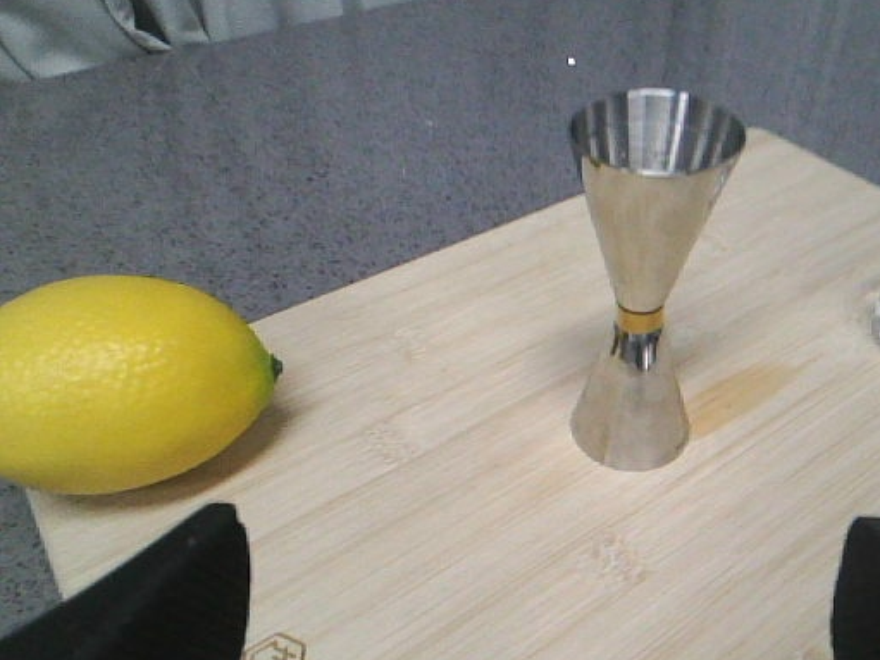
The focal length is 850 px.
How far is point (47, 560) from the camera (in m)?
0.267
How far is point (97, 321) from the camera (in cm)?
24.0
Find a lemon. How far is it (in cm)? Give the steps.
Pixel: (133, 374)
Endpoints: (139, 276), (139, 485)
Apparent size = 485 - 276 = 209 px
True size ≈ 6.2 cm
Distance from the camera = focal length · true size / apparent size = 850 · 6.2 / 209 = 25.2 cm
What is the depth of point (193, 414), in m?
0.247
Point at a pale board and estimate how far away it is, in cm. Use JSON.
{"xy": [505, 603], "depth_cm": 24.4}
